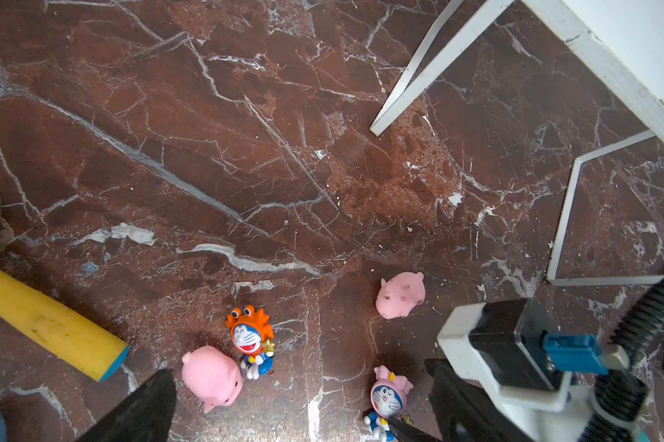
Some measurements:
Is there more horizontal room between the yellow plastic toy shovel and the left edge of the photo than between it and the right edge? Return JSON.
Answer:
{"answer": "no"}
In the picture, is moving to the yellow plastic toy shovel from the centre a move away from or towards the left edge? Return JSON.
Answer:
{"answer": "towards"}
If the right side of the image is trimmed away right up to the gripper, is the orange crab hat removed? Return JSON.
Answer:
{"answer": "no"}
